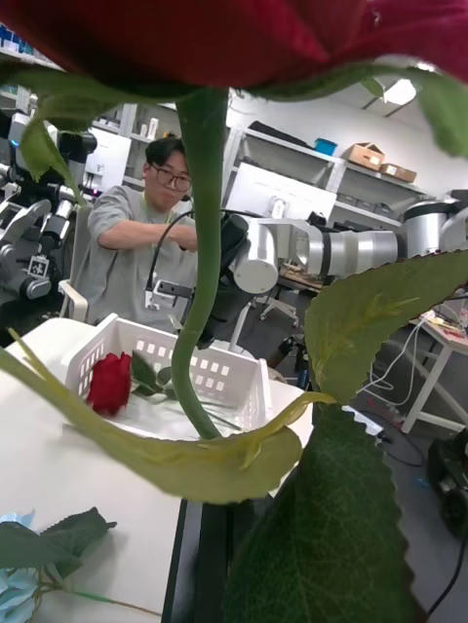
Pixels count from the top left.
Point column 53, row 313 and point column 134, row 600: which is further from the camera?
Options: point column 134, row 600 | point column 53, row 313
point column 53, row 313
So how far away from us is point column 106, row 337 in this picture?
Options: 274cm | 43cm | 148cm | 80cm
80cm
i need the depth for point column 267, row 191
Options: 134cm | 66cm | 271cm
271cm
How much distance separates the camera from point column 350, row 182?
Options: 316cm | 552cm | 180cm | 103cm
552cm
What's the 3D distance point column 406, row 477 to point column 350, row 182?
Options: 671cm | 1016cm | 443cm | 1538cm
443cm
